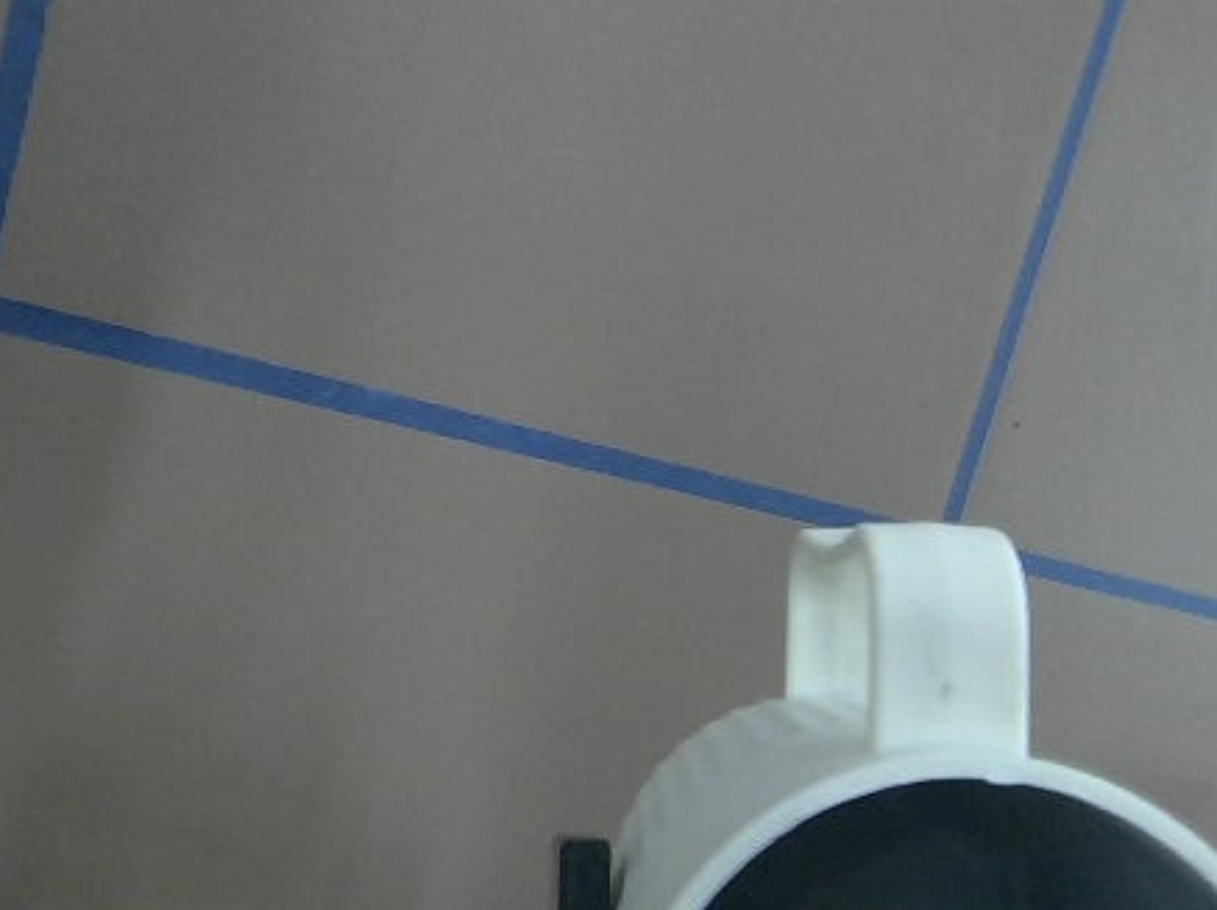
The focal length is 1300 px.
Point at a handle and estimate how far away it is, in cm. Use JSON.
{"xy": [906, 627], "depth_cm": 15.2}
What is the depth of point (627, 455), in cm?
46.4
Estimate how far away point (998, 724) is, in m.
0.152
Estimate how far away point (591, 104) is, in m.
0.428
